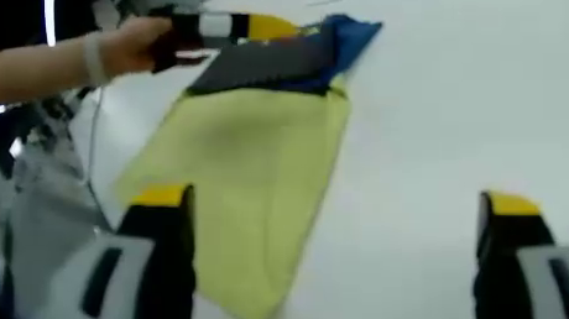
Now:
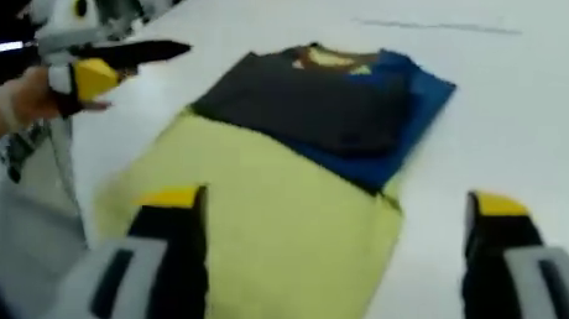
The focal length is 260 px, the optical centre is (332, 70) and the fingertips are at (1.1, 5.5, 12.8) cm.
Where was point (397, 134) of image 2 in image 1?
[336, 57]
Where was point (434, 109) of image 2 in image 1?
[364, 39]
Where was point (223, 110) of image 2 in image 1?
[212, 84]
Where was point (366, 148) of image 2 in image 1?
[316, 69]
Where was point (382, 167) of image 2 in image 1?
[328, 75]
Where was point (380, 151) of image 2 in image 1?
[325, 67]
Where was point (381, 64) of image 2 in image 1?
[324, 24]
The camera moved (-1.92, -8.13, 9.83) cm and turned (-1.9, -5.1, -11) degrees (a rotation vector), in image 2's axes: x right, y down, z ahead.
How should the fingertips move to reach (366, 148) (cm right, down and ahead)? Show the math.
Match in image 1: (316, 69)
Lens distortion: small
Without the rotation = (316, 69) rotated by (1.9, 5.1, 11) degrees = (340, 60)
Disparity in y = 60 - 148 = -88 px
Pixels from centre = 60 - 70 = -10 px
Depth = (focal length × move down - pixels from centre × move ahead) / disparity = (260 × (-8.13) - (-10) × 9.83) / (-88) = (-2113.8 - (-98.3)) / (-88) = -2015.5 / (-88) = 22.9 cm
Right of the camera ≈ 3.2 cm
Down from the camera ≈ 7.1 cm
Offset = (right, down, depth) - fingertips = (3.2, 7.1, 22.9) - (1.1, 5.5, 12.8) = (2.1, 1.6, 10.1) cm
Between the fingers? no
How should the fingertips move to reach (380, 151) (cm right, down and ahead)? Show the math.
Match in image 1: (325, 67)
Lens distortion: small
Without the rotation = (325, 67) rotated by (1.9, 5.1, 11) degrees = (350, 59)
Disparity in y = 59 - 151 = -92 px
Pixels from centre = 59 - 70 = -11 px
Depth = (focal length × move down - pixels from centre × move ahead) / disparity = (260 × (-8.13) - (-11) × 9.83) / (-92) = (-2113.8 - (-108.13)) / (-92) = -2005.67 / (-92) = 21.8 cm
Right of the camera ≈ 4.2 cm
Down from the camera ≈ 7.0 cm
Offset = (right, down, depth) - fingertips = (4.2, 7.0, 21.8) - (1.1, 5.5, 12.8) = (3.1, 1.5, 9.0) cm
Between the fingers? no
